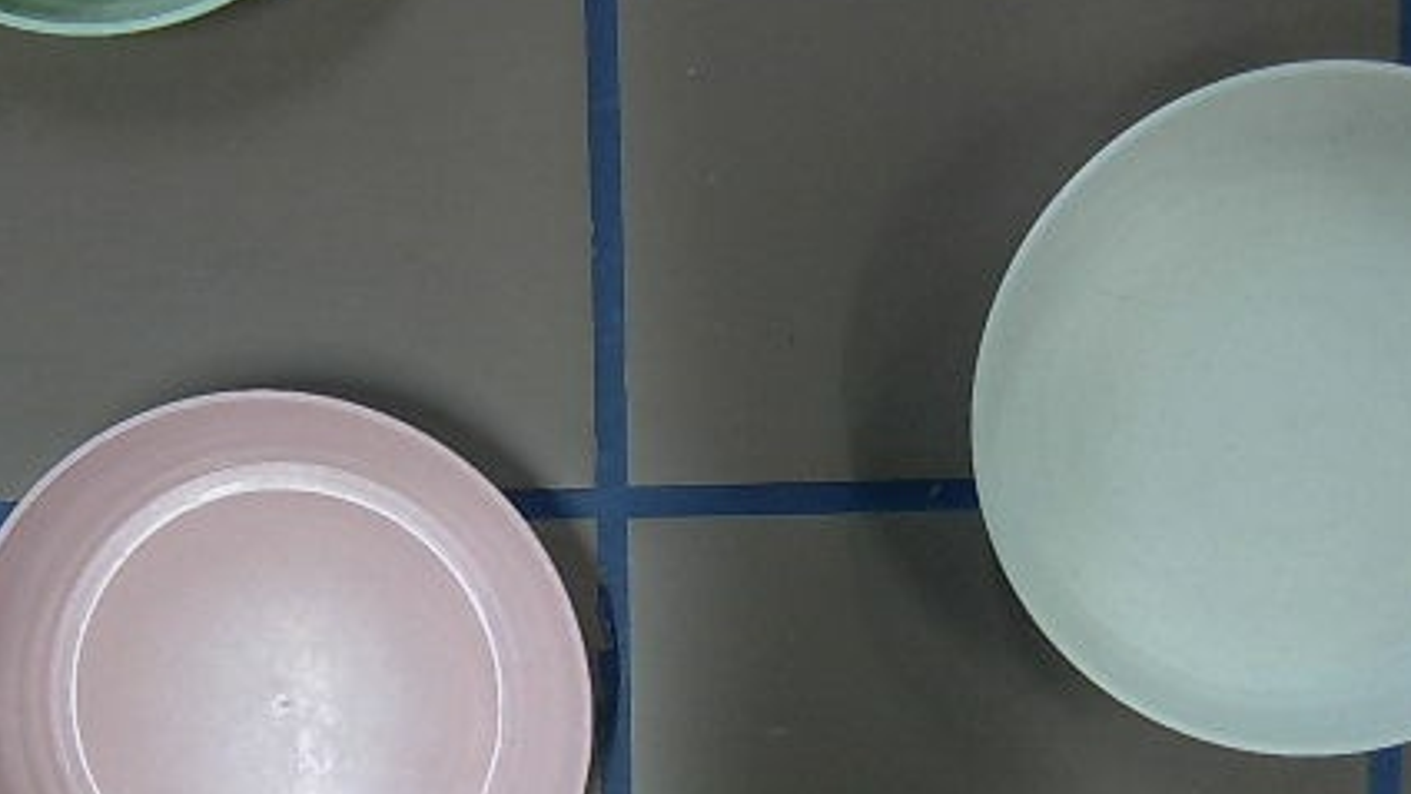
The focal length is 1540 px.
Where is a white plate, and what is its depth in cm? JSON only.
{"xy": [1303, 403], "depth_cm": 46.8}
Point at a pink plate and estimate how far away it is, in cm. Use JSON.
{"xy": [273, 712], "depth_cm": 50.1}
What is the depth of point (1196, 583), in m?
0.47
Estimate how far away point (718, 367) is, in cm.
48.3
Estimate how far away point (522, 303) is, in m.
0.48
